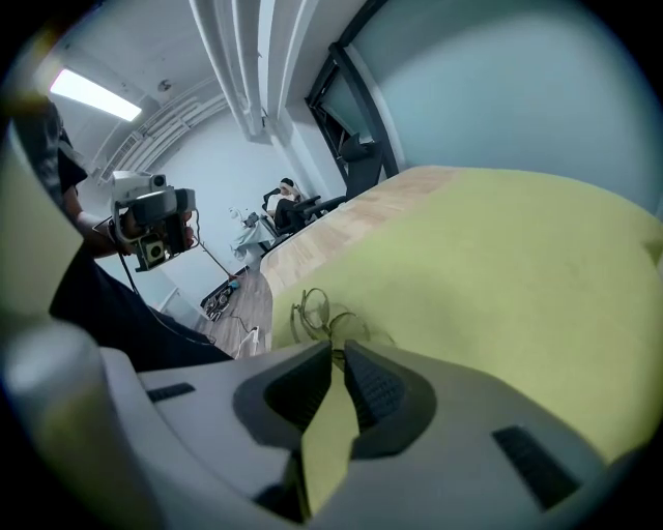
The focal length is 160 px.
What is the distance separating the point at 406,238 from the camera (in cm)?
25.8

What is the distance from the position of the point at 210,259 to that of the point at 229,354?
1926 millimetres

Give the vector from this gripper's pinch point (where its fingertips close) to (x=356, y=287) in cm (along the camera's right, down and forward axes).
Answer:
(3.7, -1.6, 11.8)

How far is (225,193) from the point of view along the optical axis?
2.13 m

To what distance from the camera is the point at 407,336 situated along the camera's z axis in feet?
0.46

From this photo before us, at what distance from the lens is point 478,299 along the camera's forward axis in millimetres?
127

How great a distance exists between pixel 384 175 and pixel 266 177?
201.0 cm

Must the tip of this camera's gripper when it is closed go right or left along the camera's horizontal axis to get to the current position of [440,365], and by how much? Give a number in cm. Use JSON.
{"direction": "right", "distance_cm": 5.9}

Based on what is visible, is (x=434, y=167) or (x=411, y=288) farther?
(x=434, y=167)

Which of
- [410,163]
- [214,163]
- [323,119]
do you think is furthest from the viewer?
[214,163]

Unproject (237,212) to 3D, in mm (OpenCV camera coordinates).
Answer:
(-1498, -748, 2088)

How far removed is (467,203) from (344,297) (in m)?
0.31

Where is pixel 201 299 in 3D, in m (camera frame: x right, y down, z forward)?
(-2.737, 0.769, 2.548)

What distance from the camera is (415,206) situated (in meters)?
0.33

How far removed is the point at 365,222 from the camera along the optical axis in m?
0.38

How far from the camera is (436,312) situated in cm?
14.3

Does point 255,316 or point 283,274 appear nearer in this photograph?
point 283,274

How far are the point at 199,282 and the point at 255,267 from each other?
123.8 cm

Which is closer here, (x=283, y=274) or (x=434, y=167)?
(x=283, y=274)

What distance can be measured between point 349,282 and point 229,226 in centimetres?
287.2

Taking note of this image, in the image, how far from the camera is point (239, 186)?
2185 millimetres

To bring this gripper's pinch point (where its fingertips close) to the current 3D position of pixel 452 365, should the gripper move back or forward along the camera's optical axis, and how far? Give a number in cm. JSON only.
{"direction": "back", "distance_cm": 4.8}

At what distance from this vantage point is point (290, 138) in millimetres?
1802

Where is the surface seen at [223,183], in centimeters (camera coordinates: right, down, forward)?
(-184.6, -127.8, 206.7)

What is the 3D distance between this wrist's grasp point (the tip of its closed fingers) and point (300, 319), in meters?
0.13

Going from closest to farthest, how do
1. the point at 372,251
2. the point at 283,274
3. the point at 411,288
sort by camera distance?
the point at 411,288 → the point at 372,251 → the point at 283,274

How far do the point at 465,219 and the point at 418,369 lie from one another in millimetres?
275
